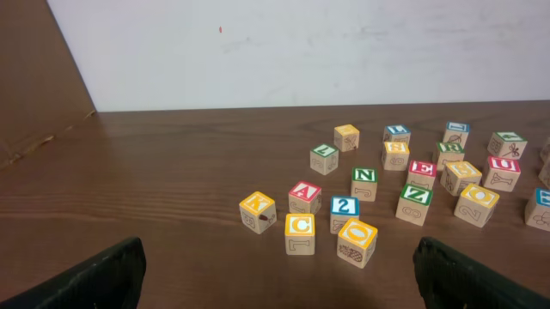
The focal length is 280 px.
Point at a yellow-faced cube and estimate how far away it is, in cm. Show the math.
Position in the image: (478, 198)
Endpoints: (469, 222), (483, 188)
Apparent size = sqrt((483 - 469)^2 + (222 - 188)^2) = 37 px
Real size: about 4.1 cm
Depth = focal length * real size / apparent size = 280 * 4.1 / 37 = 31.0 cm
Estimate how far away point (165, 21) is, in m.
0.556
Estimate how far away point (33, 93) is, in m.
0.539
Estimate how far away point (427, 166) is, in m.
0.350
